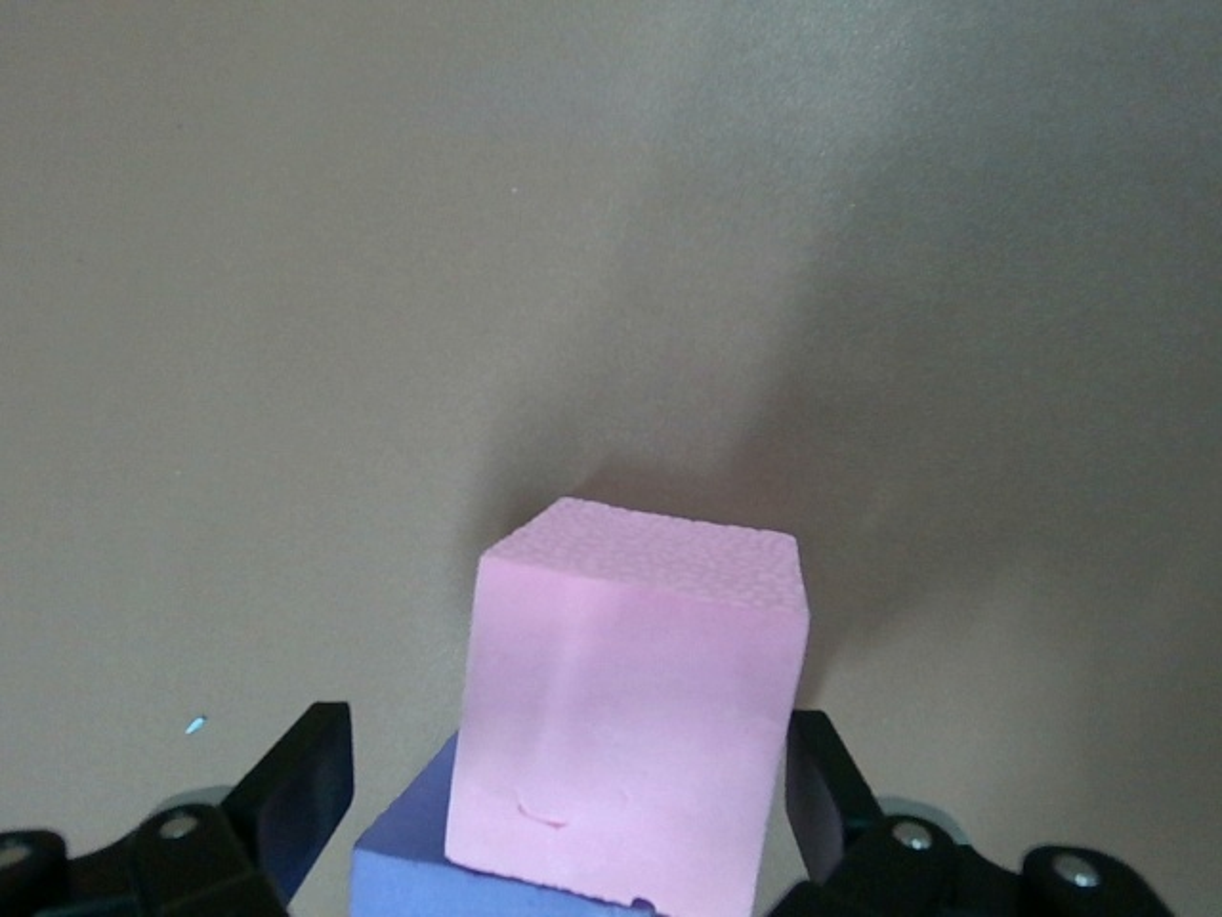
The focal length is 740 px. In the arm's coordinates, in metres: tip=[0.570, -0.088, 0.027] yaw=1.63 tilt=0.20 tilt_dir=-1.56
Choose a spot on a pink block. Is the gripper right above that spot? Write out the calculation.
Pink block: pixel (638, 639)
Where the gripper would land: (570, 746)
Error right in the picture ≈ 0.020 m
Error up in the picture ≈ 0.034 m
Picture right, in the arm's axes = (cos(yaw), sin(yaw)) = (cos(1.63), sin(1.63)) = (-0.059, 0.998)
Picture up, in the arm's axes = (-sin(yaw), cos(yaw)) = (-0.998, -0.059)
Move = error right · picture right + error up · picture up = 0.020 · (-0.059, 0.998) + 0.034 · (-0.998, -0.059) = (-0.035, 0.018) m
Target = tip + move = (0.570, -0.088) + (-0.035, 0.018) = (0.535, -0.070) m
Distance to move = √((-0.035)² + 0.018²) = 0.039 m
Lined up (within 0.02 m)? 0.039 ≥ 0.02, so no
